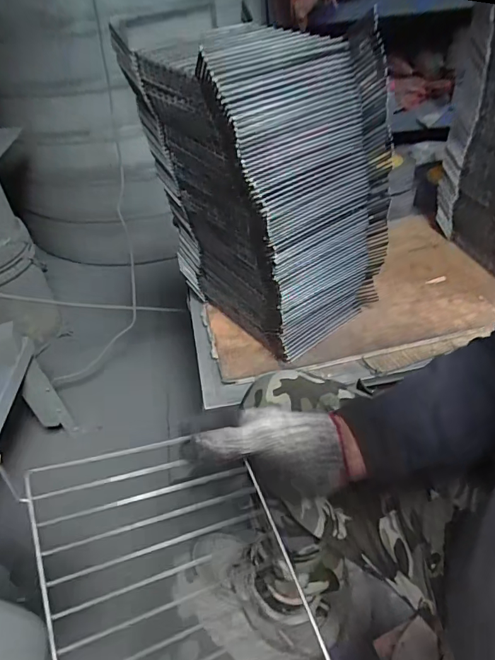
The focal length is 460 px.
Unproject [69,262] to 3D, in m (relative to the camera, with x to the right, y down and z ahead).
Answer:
(-0.689, -0.263, 1.772)

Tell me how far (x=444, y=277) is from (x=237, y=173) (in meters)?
0.54

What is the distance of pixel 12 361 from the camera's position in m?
1.02

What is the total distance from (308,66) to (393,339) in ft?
1.45

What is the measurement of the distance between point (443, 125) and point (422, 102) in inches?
7.36

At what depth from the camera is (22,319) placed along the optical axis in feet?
4.75

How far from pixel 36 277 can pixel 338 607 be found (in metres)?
1.21

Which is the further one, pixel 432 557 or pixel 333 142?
pixel 333 142

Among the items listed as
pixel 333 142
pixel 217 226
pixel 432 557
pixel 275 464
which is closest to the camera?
pixel 275 464

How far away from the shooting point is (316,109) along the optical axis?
1.864 feet

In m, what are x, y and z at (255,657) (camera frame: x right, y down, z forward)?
(0.016, 0.624, 0.876)

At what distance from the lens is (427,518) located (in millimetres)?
520

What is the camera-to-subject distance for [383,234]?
0.72 metres

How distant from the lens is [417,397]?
460 mm

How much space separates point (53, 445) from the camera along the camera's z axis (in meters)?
1.17

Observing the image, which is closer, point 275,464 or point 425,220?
point 275,464

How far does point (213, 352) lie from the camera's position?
2.578 feet

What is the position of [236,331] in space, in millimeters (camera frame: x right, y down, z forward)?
(-20, 3, 819)

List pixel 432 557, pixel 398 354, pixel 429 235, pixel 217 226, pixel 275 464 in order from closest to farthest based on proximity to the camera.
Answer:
pixel 275 464
pixel 432 557
pixel 217 226
pixel 398 354
pixel 429 235

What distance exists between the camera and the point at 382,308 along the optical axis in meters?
0.83

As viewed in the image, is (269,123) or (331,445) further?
(269,123)

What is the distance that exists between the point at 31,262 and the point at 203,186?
925 millimetres

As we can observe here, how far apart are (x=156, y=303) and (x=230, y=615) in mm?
1395
